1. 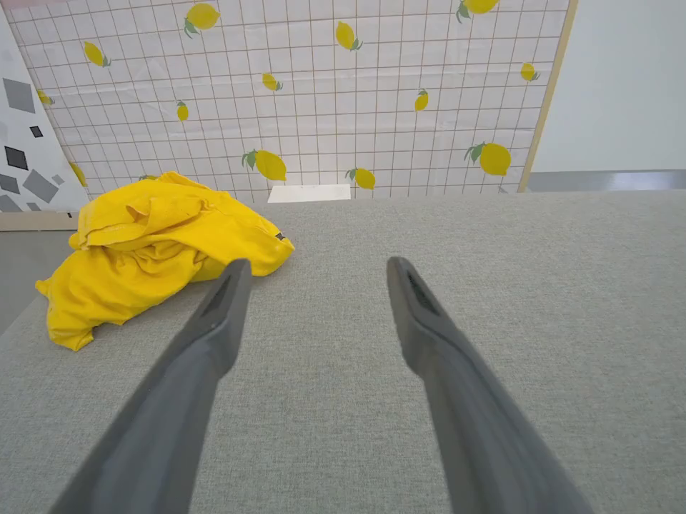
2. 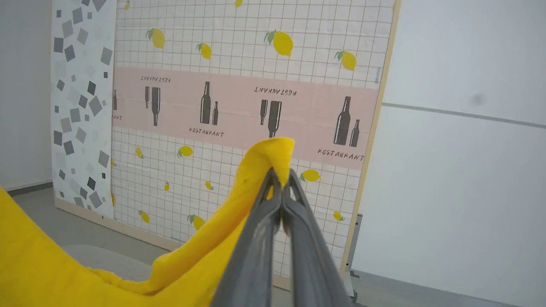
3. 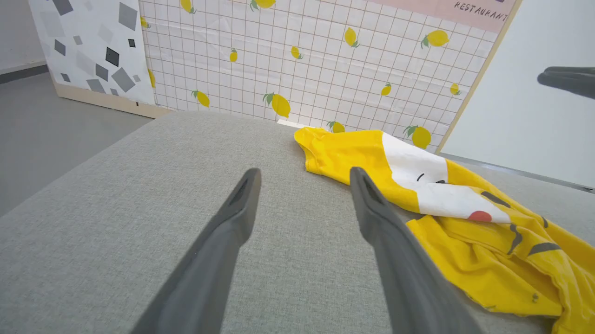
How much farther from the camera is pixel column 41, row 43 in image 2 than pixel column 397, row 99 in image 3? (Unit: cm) 43.2 centimeters
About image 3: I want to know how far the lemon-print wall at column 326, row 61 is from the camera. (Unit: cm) 81.4 centimeters
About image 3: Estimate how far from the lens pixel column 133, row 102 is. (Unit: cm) 102.2 centimeters
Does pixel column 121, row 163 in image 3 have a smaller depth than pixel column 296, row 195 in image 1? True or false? true
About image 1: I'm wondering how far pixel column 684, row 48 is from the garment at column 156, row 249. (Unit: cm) 130.8 centimeters
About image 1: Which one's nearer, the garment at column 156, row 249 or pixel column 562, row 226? the garment at column 156, row 249
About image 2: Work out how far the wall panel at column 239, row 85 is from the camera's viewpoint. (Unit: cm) 87.6 centimeters
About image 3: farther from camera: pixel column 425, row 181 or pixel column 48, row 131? pixel column 48, row 131
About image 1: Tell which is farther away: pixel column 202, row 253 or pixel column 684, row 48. pixel column 684, row 48
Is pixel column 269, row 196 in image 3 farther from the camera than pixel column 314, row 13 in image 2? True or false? false
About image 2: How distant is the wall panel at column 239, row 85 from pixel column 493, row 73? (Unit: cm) 99.0 centimeters
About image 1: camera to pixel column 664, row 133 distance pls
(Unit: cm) 104.1 centimeters
